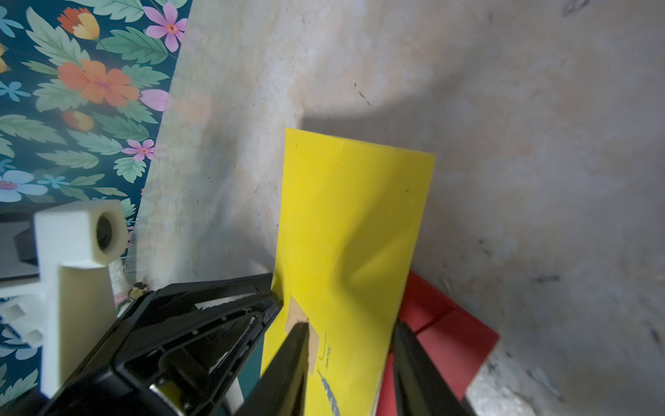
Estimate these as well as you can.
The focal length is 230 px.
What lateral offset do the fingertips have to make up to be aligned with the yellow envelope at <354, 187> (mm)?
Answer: 5 mm to the right
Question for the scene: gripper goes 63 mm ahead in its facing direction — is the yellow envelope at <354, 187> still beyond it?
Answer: no
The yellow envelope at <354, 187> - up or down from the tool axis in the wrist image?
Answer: up
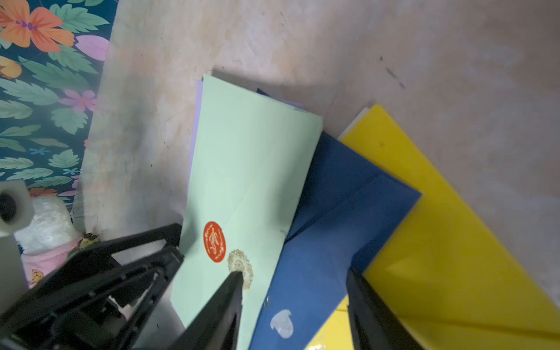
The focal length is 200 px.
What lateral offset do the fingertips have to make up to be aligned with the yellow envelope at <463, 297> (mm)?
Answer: 70 mm to the right
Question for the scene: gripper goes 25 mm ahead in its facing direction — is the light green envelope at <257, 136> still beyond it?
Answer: yes
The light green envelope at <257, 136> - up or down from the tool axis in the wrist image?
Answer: up
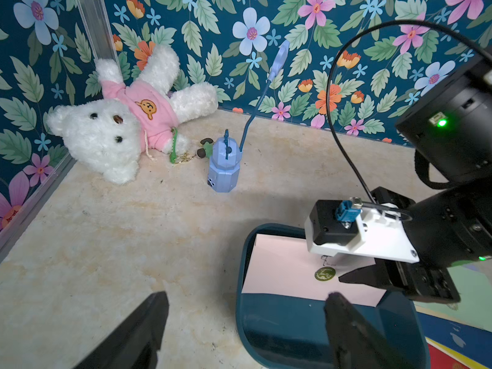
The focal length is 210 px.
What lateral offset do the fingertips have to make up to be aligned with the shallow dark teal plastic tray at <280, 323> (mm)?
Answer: 44 mm to the right
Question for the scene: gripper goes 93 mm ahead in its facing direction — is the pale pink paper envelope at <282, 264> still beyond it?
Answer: yes
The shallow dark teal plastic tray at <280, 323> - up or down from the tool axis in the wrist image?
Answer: down
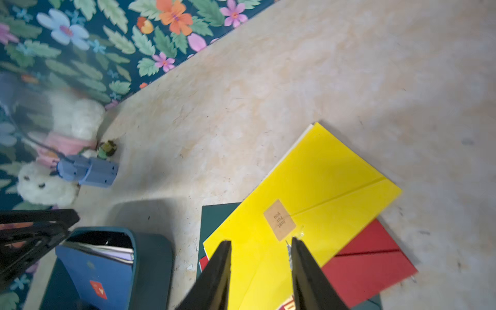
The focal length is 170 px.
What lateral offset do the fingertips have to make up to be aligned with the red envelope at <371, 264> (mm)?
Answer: 105 mm to the right
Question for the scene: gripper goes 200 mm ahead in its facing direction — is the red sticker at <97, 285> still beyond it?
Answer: no
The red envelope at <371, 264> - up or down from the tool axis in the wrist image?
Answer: down
